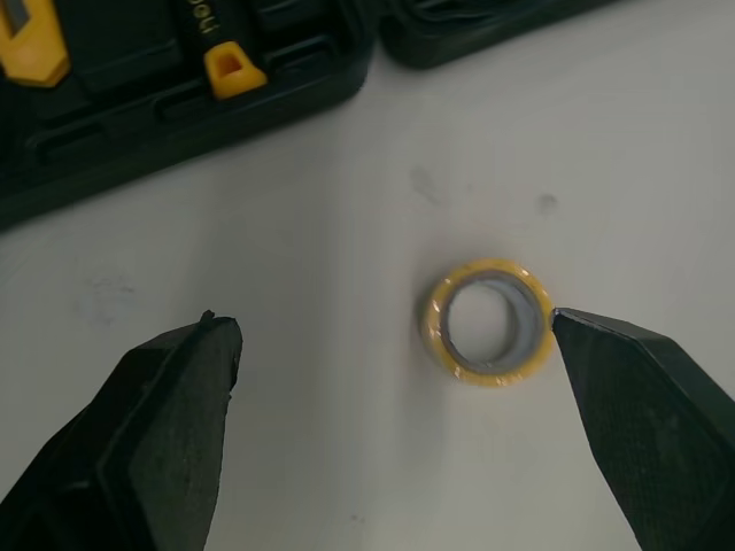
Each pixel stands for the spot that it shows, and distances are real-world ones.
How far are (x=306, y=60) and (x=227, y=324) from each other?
117mm

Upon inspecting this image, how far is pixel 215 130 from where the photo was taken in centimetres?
15.6

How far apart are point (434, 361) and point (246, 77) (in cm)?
12.1

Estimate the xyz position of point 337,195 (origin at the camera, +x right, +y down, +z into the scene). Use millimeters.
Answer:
(-12, -31, 170)

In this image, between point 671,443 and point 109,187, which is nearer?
point 671,443

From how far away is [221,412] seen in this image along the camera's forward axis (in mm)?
85

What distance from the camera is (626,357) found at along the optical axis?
7.3 centimetres

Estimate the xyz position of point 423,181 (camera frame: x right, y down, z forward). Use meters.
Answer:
(0.021, -0.037, 0.172)

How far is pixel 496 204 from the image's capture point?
17.1 centimetres

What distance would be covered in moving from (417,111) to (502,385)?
10.7cm

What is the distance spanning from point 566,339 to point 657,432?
0.032 m

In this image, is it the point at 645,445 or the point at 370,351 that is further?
the point at 370,351

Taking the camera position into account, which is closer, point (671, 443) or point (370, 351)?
point (671, 443)

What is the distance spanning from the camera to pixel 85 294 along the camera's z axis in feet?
0.539

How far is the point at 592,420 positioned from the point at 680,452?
0.023 metres

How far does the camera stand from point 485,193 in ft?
0.564

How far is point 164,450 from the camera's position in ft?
0.197

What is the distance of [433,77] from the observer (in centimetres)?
17.6

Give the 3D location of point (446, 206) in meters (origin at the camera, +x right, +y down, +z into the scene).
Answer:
(0.029, -0.027, 0.171)

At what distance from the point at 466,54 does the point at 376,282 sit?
0.097 metres

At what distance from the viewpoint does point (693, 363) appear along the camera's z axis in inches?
2.61
